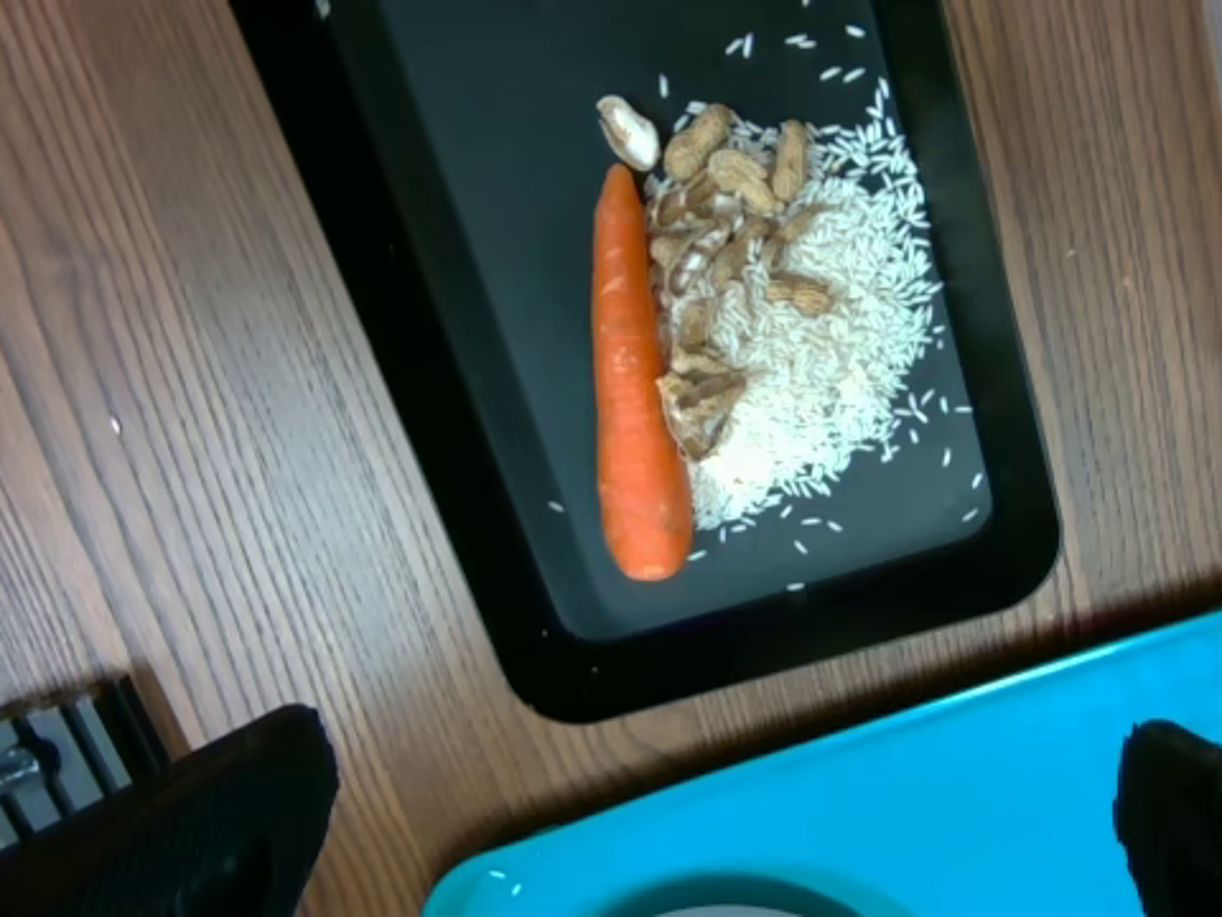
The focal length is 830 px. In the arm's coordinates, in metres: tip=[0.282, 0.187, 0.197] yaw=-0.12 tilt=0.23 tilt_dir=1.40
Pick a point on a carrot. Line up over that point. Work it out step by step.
Carrot: pixel (642, 485)
Spot straight below the gripper: (722, 442)
Gap right in the picture ≈ -0.025 m
Gap up in the picture ≈ -0.014 m
Picture right, in the arm's axes = (cos(yaw), sin(yaw)) = (cos(-0.12), sin(-0.12)) = (0.993, -0.120)
Picture up, in the arm's axes = (-sin(yaw), cos(yaw)) = (0.120, 0.993)
Move = gap right × picture right + gap up × picture up = -0.025 × (0.993, -0.120) + (-0.014) × (0.120, 0.993) = (-0.027, -0.011) m
New position = tip + move = (0.282, 0.187) + (-0.027, -0.011) = (0.255, 0.176) m
Distance to move = √((-0.027)² + (-0.011)²) = 0.029 m
Already lined up (within 0.02 m)? 0.029 ≥ 0.02, so no
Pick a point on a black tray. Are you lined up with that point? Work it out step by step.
Black tray: pixel (395, 75)
Spot straight below the gripper: (722, 442)
Gap right in the picture ≈ -0.106 m
Gap up in the picture ≈ 0.115 m
Picture right, in the arm's axes = (cos(yaw), sin(yaw)) = (cos(-0.12), sin(-0.12)) = (0.993, -0.120)
Picture up, in the arm's axes = (-sin(yaw), cos(yaw)) = (0.120, 0.993)
Move = gap right × picture right + gap up × picture up = -0.106 × (0.993, -0.120) + 0.115 × (0.120, 0.993) = (-0.091, 0.127) m
New position = tip + move = (0.282, 0.187) + (-0.091, 0.127) = (0.191, 0.314) m
Distance to move = √((-0.091)² + 0.127²) = 0.156 m
Lined up (within 0.02 m)? 0.156 ≥ 0.02, so no
